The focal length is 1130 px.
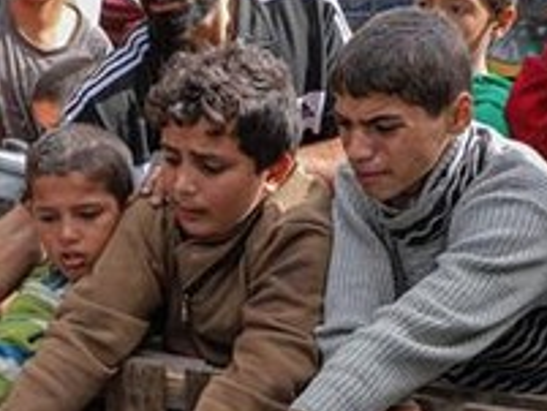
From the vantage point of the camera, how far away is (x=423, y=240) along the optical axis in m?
2.61

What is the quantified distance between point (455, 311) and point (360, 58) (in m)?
0.61

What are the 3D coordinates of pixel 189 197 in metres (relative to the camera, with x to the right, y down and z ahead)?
(-0.20, -0.02, 2.64)

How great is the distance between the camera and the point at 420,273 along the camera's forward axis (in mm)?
2604

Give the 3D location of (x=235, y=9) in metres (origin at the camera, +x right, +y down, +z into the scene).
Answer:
(-0.13, -0.64, 3.74)

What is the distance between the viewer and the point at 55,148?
2.94 meters

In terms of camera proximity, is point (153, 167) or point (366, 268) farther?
point (153, 167)

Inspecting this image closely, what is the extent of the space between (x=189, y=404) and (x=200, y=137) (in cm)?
61

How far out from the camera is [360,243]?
8.46 feet

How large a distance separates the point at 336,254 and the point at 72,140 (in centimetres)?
82

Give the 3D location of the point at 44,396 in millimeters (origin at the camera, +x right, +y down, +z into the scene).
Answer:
(-516, 433, 2508)

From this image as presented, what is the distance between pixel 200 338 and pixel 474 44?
170cm

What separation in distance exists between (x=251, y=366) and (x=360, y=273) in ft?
1.04

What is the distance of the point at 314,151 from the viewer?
140 inches

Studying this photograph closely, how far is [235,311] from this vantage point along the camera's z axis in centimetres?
267

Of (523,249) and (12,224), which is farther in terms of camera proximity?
(12,224)

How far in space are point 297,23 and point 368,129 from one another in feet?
4.60

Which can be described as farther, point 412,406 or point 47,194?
point 47,194

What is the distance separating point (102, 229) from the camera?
9.65 ft

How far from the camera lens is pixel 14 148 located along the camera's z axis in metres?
3.75

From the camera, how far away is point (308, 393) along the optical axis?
7.51 ft
